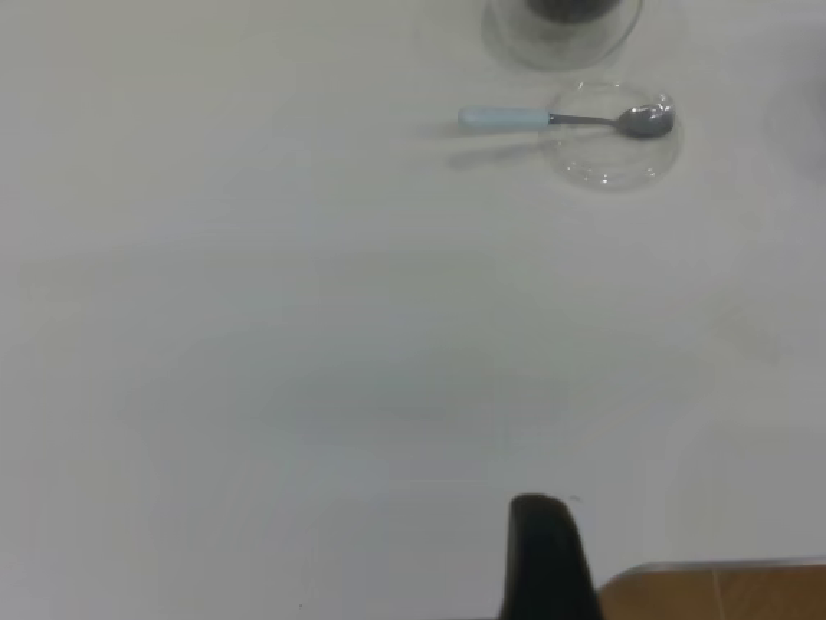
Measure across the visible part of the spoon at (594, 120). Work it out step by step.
True span ~ 14.0 cm
Edge pixels: (458, 120), (674, 120)
Span in the image = 674 - 458 = 216 px
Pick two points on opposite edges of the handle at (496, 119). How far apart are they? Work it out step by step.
True span ~ 5.9 cm
Edge pixels: (458, 119), (548, 119)
Span in the image = 548 - 458 = 90 px
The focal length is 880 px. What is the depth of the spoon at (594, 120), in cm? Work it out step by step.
Depth = focal length * true span / span in the image = 880 * 14.0 / 216 = 57.0 cm
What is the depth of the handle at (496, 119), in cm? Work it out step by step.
Depth = focal length * true span / span in the image = 880 * 5.9 / 90 = 57.7 cm
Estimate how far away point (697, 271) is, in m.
0.534
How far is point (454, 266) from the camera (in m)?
0.539
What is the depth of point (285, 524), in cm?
47.3
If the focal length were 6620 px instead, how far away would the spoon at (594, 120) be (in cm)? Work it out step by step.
Depth = focal length * true span / span in the image = 6620 * 14.0 / 216 = 429.1 cm
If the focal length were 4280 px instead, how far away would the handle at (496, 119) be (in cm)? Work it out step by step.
Depth = focal length * true span / span in the image = 4280 * 5.9 / 90 = 280.6 cm
